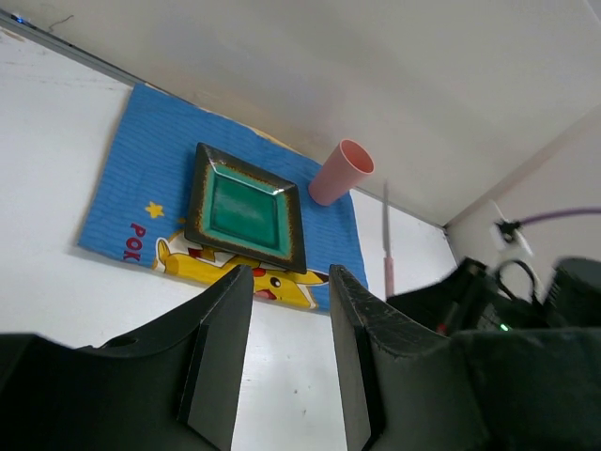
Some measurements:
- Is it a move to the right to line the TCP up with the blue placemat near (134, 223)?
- Nope.
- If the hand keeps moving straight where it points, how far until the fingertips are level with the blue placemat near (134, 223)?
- 0.232 metres.
